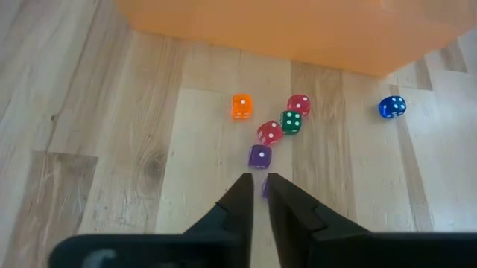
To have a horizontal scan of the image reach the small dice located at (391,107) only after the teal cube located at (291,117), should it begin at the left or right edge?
Left.

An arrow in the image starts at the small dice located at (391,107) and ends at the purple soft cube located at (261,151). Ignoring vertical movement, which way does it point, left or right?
Left.

